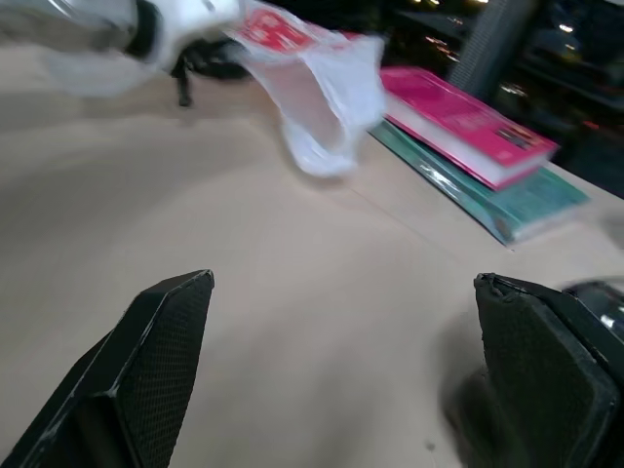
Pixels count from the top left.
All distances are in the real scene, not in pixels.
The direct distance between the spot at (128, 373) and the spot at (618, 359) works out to 0.078m.
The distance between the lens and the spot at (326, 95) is 0.316m.
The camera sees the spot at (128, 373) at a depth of 0.060m.
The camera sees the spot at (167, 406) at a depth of 0.071m.
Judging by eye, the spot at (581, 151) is 0.875m from the camera.
